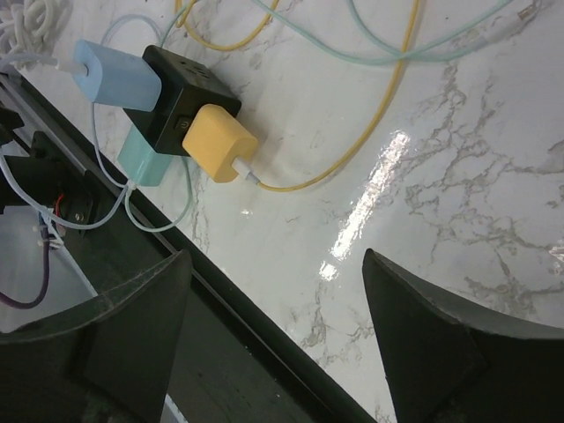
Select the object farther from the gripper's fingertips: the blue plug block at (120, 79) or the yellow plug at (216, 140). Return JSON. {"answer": "blue plug block"}
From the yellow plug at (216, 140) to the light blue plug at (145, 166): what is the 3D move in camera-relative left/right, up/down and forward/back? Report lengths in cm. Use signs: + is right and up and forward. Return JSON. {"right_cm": -6.4, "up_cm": -1.4, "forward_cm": 3.6}
